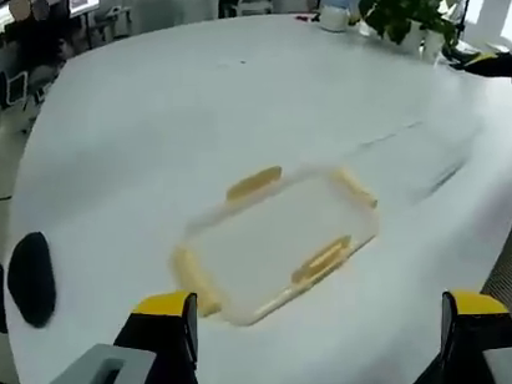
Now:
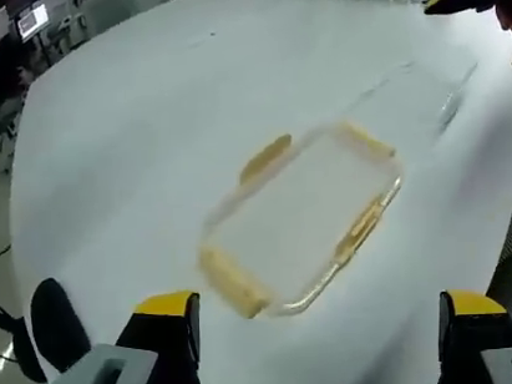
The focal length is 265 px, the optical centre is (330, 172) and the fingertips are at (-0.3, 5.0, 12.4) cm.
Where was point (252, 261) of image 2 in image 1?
[218, 269]
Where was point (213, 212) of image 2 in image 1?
[196, 219]
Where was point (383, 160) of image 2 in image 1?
[364, 208]
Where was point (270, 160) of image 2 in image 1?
[257, 187]
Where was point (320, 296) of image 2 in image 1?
[272, 314]
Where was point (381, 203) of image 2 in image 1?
[348, 246]
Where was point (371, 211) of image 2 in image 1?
[334, 249]
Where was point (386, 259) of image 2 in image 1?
[343, 297]
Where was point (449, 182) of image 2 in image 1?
[425, 240]
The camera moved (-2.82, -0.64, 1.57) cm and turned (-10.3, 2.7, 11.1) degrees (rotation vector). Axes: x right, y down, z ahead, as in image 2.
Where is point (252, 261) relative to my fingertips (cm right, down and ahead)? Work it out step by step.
Same point in image 1: (218, 269)
Lens distortion: too large to triangulate
Estimated depth: about 19.2 cm
Right of the camera: about -6.1 cm
Down from the camera: about 7.0 cm
Offset = (right, down, depth) - fingertips = (-6.1, 7.0, 19.2) - (-0.3, 5.0, 12.4) = (-5.8, 2.0, 6.8) cm
Between the fingers? no
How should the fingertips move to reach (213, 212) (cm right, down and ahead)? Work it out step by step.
Same point in image 1: (196, 219)
Lens distortion: too large to triangulate
Estimated depth: about 21.6 cm
Right of the camera: about -10.3 cm
Down from the camera: about 3.6 cm
Offset = (right, down, depth) - fingertips = (-10.3, 3.6, 21.6) - (-0.3, 5.0, 12.4) = (-10.0, -1.4, 9.2) cm
Between the fingers? no
